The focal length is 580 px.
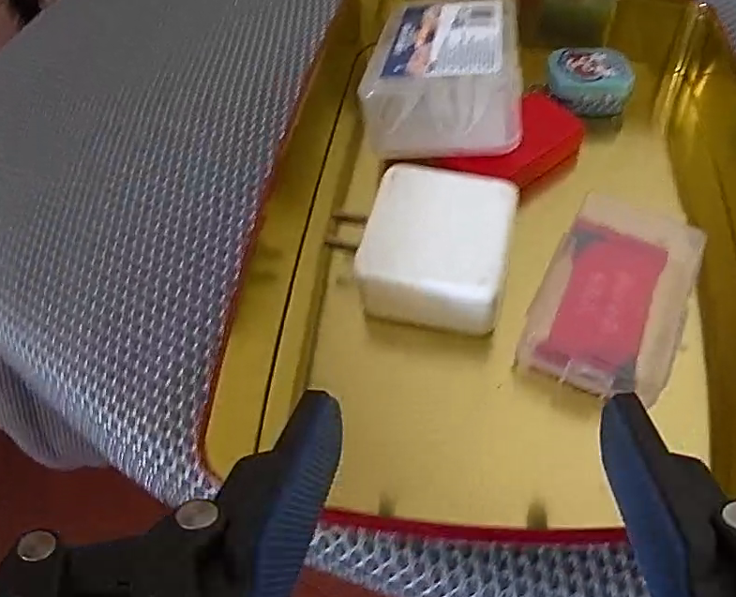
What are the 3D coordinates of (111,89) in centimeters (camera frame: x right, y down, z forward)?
(-15.7, -11.8, 30.2)

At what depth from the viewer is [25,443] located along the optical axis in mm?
470

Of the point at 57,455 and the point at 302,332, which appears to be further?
the point at 57,455

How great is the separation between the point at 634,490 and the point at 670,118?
21.7cm

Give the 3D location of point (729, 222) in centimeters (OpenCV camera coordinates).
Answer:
(14.6, -2.9, 19.9)

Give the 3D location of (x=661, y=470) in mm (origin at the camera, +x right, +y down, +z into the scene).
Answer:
(46, 29, 82)

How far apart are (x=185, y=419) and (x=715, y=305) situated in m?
0.204

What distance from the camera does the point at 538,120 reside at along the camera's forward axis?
0.224 metres

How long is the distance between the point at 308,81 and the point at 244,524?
0.168 m

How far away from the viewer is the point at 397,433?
0.190 m

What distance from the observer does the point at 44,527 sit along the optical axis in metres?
0.759

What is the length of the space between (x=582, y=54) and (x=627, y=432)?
0.672ft

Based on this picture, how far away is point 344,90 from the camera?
0.241 metres

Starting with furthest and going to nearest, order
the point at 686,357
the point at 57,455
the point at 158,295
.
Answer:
the point at 57,455 > the point at 158,295 > the point at 686,357

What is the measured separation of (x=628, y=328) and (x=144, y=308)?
185 millimetres

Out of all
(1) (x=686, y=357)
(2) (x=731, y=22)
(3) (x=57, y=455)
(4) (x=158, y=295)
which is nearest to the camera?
(1) (x=686, y=357)

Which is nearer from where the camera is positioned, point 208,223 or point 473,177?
point 473,177

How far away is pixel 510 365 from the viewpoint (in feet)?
0.642

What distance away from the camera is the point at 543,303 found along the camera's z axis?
0.189m

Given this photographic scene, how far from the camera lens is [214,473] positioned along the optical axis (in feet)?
0.457

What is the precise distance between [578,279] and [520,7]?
0.467 feet

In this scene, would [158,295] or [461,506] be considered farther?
[158,295]

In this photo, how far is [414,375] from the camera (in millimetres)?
199
